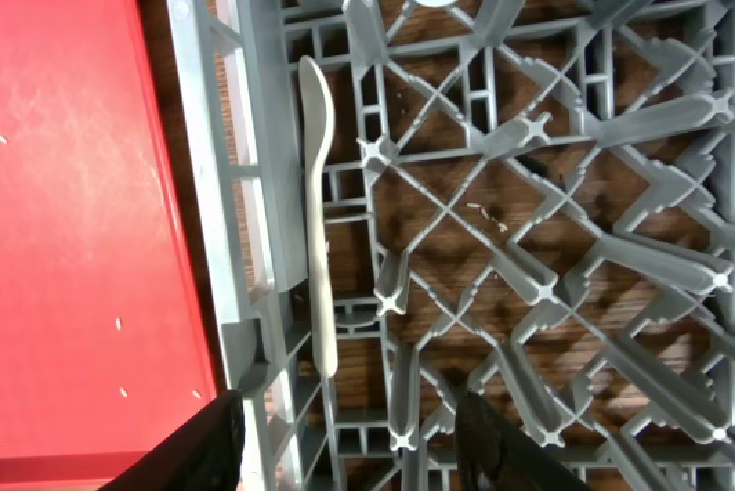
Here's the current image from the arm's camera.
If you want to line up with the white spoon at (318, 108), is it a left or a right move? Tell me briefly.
That's left.
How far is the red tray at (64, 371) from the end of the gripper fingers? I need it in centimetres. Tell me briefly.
Around 27.6 centimetres, I'd say.
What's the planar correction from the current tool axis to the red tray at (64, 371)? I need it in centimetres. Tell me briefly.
Move the gripper 18.9 centimetres left and 12.4 centimetres down.
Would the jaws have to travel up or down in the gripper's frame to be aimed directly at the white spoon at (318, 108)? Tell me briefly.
It's up in the gripper's frame.
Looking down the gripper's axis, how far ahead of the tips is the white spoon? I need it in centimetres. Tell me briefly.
Still 15.4 centimetres.
